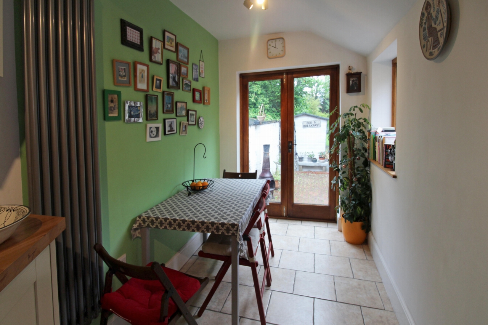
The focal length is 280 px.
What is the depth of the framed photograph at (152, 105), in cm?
235.4
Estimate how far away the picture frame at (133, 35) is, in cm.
209.2
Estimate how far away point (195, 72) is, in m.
3.119
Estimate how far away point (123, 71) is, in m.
1.998
